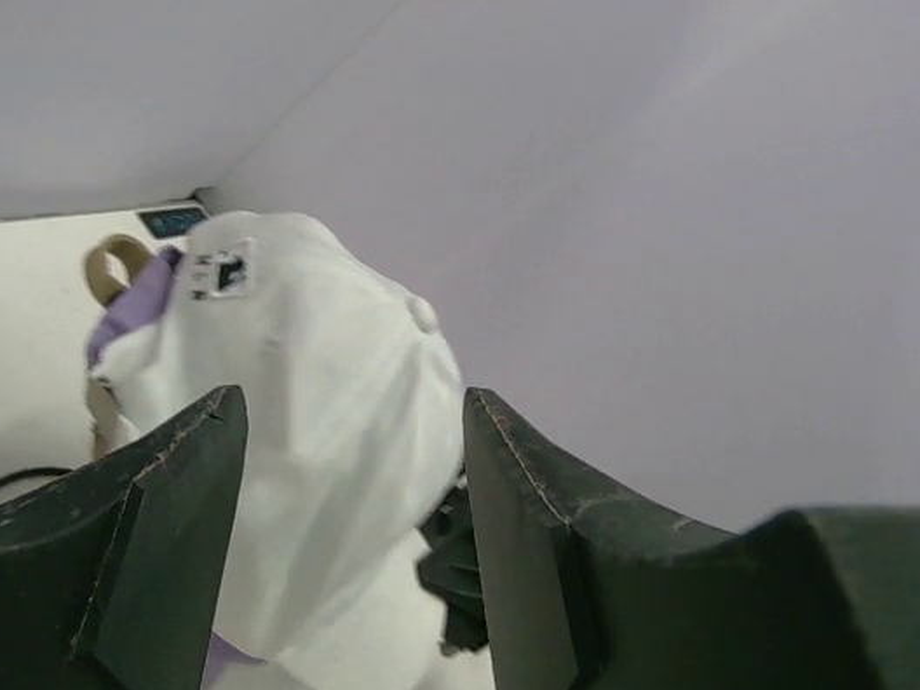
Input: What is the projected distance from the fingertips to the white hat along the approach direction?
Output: About 69 millimetres.
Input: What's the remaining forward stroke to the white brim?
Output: About 6 millimetres.
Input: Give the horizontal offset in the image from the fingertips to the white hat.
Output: Left by 9 millimetres.
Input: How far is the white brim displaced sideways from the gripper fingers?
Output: Right by 4 millimetres.
